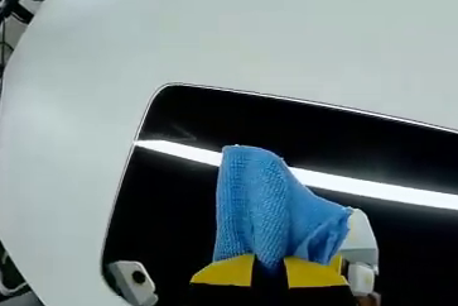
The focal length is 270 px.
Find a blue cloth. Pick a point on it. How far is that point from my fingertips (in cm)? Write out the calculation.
Where the fingertips would meet: pixel (275, 246), depth ≈ 12.8 cm
Blue cloth: pixel (271, 216), depth ≈ 10.8 cm
Ahead = object depth - fingertip depth = 10.8 - 12.8 = -2.0 cm
Right of the fingertips ≈ -0.4 cm
Down from the fingertips ≈ -2.2 cm
Straight-line distance = sqrt(ahead^2 + right^2 + down^2) = sqrt((-2.0)^2 + (-0.4)^2 + (-2.2)^2) = 3.0 cm
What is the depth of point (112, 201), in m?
0.175
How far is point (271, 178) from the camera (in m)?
0.115
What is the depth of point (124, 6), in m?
0.268
